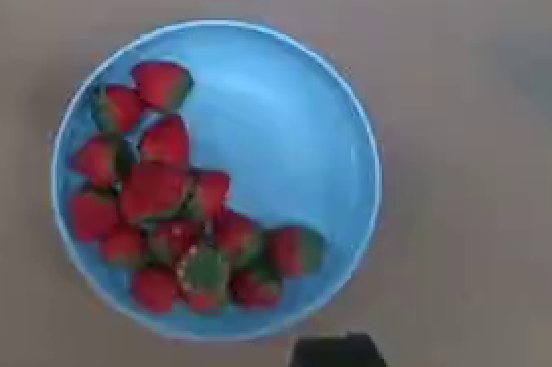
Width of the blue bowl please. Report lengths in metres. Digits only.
0.198
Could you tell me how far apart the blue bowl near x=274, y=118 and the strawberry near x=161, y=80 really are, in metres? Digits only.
0.078
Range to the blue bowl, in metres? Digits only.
0.487
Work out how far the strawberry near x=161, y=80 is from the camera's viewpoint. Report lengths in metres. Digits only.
0.461
